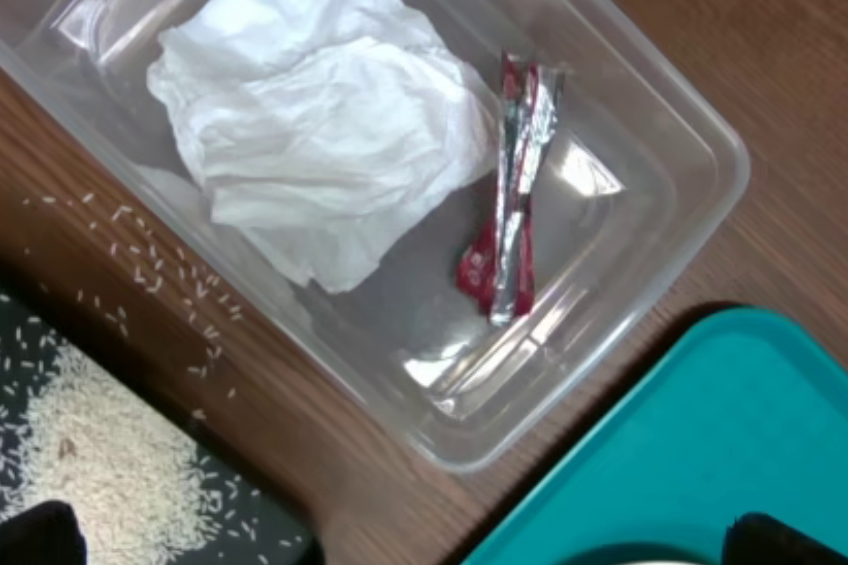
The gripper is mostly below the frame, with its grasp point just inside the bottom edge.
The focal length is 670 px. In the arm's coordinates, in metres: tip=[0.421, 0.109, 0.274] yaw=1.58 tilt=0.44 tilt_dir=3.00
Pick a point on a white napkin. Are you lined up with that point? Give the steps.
White napkin: pixel (333, 116)
Where the gripper would land: (371, 352)
Error right in the image ~ -0.021 m
Error up in the image ~ 0.119 m
Image right, in the arm's axes = (cos(yaw), sin(yaw)) = (cos(1.58), sin(1.58)) = (-0.009, 1.000)
Image up, in the arm's axes = (-sin(yaw), cos(yaw)) = (-1.000, -0.009)
Move = error right * image right + error up * image up = -0.021 * (-0.009, 1.000) + 0.119 * (-1.000, -0.009) = (-0.119, -0.022) m
Goal = tip + move = (0.421, 0.109) + (-0.119, -0.022) = (0.302, 0.087) m
Length of the move = sqrt((-0.119)**2 + (-0.022)**2) = 0.121 m
Lined up (within 0.02 m)? 0.121 >= 0.02, so no
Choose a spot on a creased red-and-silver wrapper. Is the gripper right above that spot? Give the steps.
Creased red-and-silver wrapper: pixel (494, 279)
Where the gripper would land: (371, 352)
Error right in the image ~ 0.060 m
Error up in the image ~ 0.040 m
Image right, in the arm's axes = (cos(yaw), sin(yaw)) = (cos(1.58), sin(1.58)) = (-0.009, 1.000)
Image up, in the arm's axes = (-sin(yaw), cos(yaw)) = (-1.000, -0.009)
Move = error right * image right + error up * image up = 0.060 * (-0.009, 1.000) + 0.040 * (-1.000, -0.009) = (-0.041, 0.060) m
Goal = tip + move = (0.421, 0.109) + (-0.041, 0.060) = (0.380, 0.169) m
Length of the move = sqrt((-0.041)**2 + 0.060**2) = 0.073 m
Lined up (within 0.02 m)? 0.073 >= 0.02, so no
